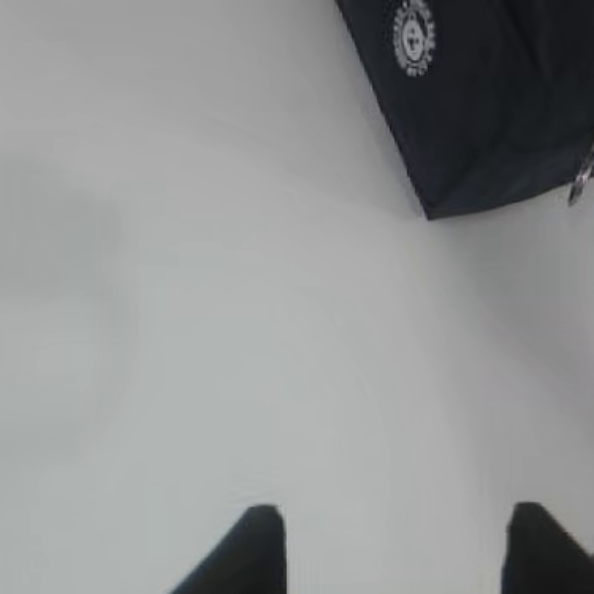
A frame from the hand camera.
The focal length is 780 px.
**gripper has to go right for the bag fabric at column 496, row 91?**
Yes.

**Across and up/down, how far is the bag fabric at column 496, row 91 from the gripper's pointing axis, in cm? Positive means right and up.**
4.4, 5.8

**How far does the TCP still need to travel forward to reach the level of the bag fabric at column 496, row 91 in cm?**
24.2

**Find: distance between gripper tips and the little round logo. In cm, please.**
30.0

